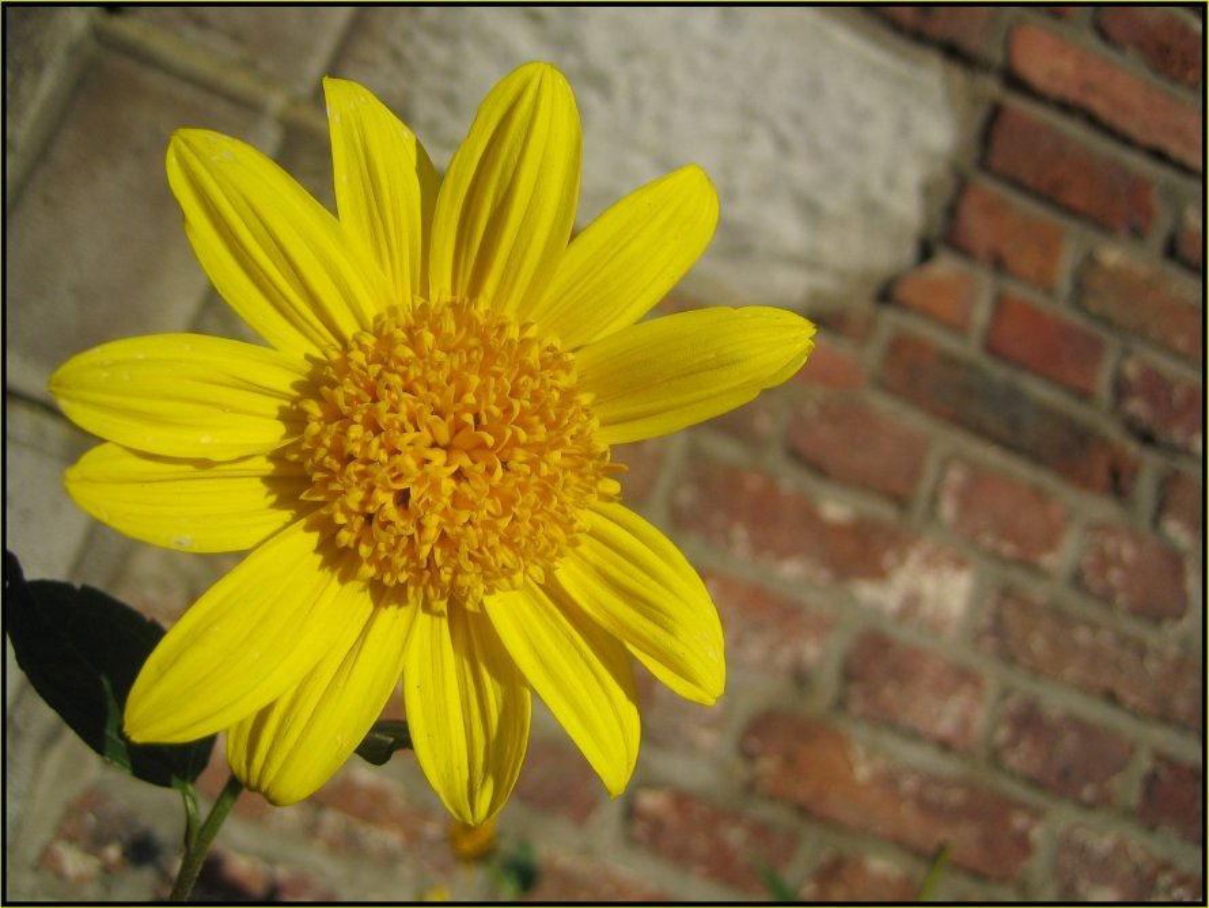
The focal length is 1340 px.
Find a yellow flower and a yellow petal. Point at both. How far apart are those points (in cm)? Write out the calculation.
Yellow flower: at (420, 449), depth ≈ 15.0 cm
Yellow petal: at (185, 394), depth ≈ 14.5 cm
Gap across the image ≈ 2.5 cm
Depth gap = 15.0 - 14.5 = 0.5 cm
Straight-line distance = sqrt(gap across the image^2 + depth gap^2) = sqrt(2.5^2 + 0.5^2) = 2.5 cm
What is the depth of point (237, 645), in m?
0.145
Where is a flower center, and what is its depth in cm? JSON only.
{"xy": [454, 452], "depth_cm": 15.3}
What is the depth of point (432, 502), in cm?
15.2
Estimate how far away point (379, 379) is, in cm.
15.0
